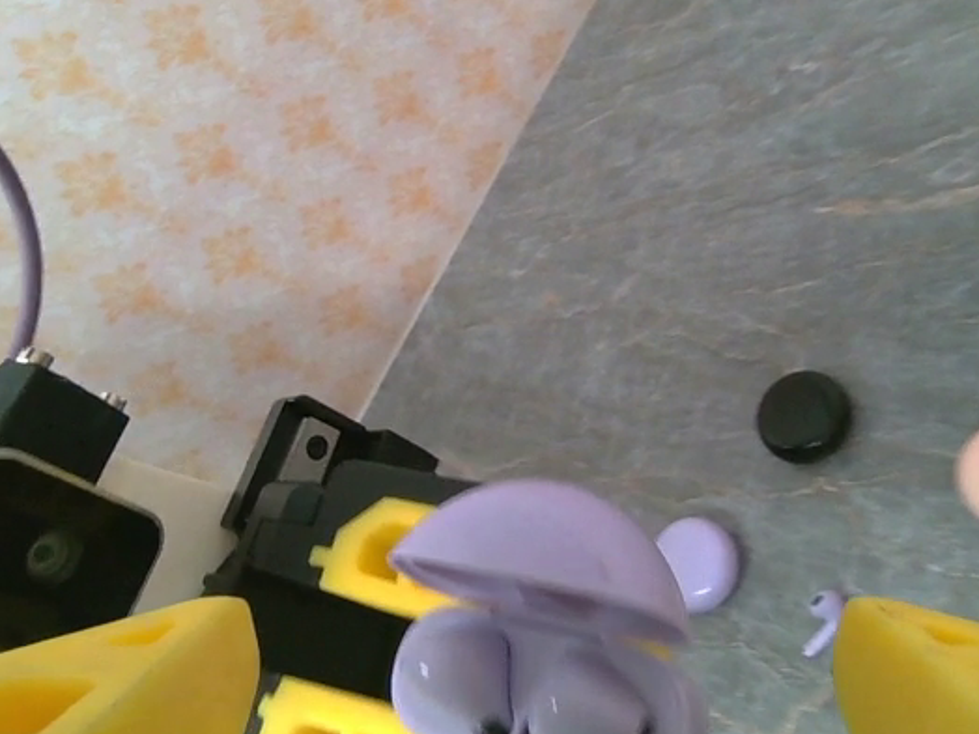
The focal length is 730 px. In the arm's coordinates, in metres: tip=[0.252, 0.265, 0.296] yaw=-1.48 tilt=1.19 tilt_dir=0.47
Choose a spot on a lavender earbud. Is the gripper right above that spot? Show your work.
Lavender earbud: pixel (826, 606)
Spot straight below the gripper: (601, 645)
Offset right in the image ≈ -0.070 m (measured in the arm's xy plane; from this camera angle, the point appears right of the landing spot)
Offset up in the image ≈ 0.067 m
Image right, in the arm's axes = (cos(yaw), sin(yaw)) = (cos(-1.48), sin(-1.48)) = (0.091, -0.996)
Image up, in the arm's axes = (-sin(yaw), cos(yaw)) = (0.996, 0.091)
Move = offset right × image right + offset up × image up = -0.070 × (0.091, -0.996) + 0.067 × (0.996, 0.091) = (0.060, 0.076) m
Goal = tip + move = (0.252, 0.265) + (0.060, 0.076) = (0.312, 0.341) m
Length of the move = √(0.060² + 0.076²) = 0.097 m
Lined up (within 0.02 m)? 0.097 ≥ 0.02, so no
